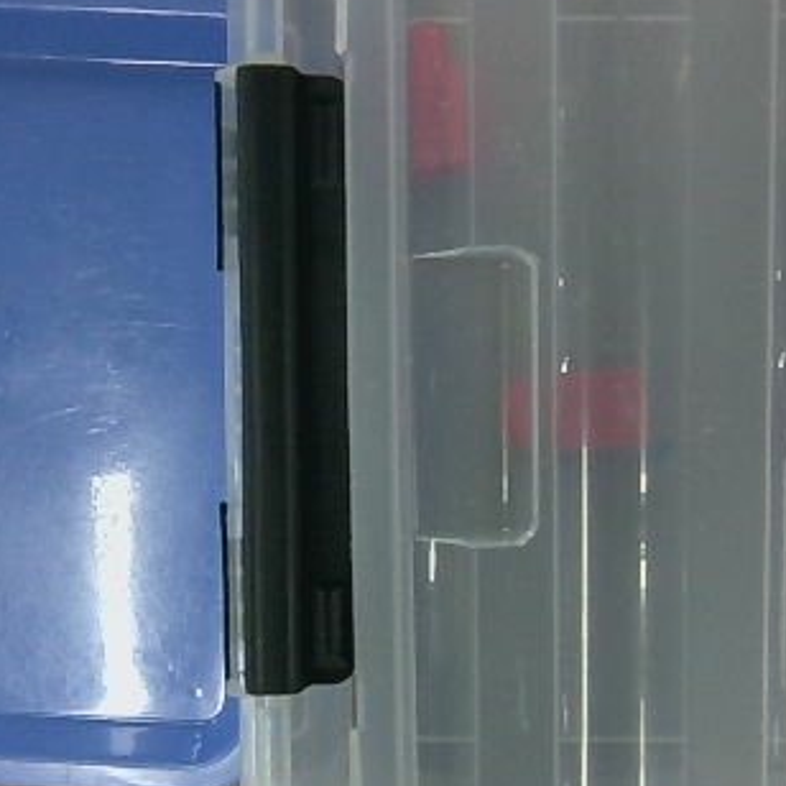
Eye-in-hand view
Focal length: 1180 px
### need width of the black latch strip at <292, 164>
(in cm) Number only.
2.9

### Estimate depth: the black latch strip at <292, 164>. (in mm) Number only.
329

